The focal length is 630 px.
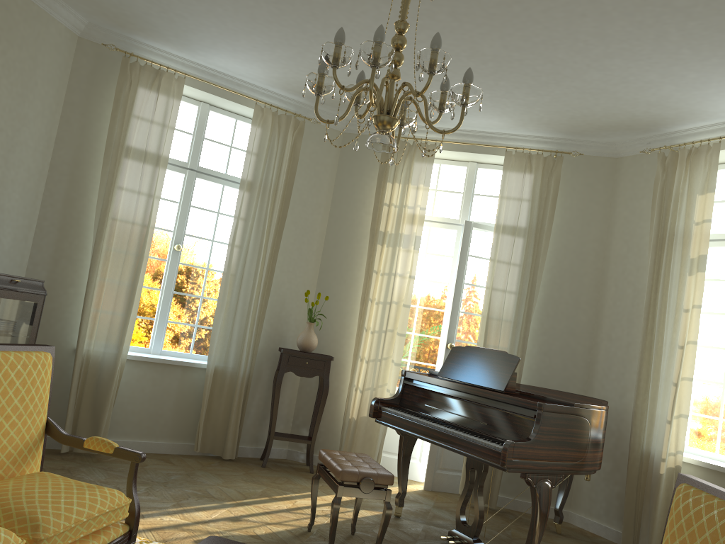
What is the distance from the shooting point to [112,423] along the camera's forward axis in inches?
219

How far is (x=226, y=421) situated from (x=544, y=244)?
347 centimetres

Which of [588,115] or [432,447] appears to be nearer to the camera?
[588,115]

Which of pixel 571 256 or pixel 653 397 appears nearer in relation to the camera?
pixel 653 397

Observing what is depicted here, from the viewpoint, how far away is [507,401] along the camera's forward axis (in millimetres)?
4116

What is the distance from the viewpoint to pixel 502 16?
4150 mm

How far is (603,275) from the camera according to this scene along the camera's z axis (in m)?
6.00

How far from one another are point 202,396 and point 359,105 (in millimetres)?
4022

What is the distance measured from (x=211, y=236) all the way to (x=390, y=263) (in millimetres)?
1831

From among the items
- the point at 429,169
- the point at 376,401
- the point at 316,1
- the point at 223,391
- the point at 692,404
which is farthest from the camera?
the point at 429,169

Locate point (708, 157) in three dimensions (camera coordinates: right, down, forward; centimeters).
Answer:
(284, -94, 515)

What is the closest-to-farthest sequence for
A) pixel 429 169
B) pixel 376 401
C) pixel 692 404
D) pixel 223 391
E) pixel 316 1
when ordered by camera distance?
pixel 316 1 → pixel 376 401 → pixel 692 404 → pixel 223 391 → pixel 429 169

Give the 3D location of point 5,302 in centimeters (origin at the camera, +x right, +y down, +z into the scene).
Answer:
(-246, 21, 432)

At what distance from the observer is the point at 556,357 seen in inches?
237

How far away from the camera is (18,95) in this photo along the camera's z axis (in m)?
4.86

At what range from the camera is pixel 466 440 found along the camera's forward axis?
4061mm

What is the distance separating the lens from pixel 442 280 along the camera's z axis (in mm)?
6664

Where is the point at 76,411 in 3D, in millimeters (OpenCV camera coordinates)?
(-2411, 1180, 5300)

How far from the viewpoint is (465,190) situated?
22.0ft

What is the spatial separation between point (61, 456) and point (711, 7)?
5.62 metres

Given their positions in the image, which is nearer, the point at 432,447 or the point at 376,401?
the point at 376,401

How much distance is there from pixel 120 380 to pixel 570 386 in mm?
4099

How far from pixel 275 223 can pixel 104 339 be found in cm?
192
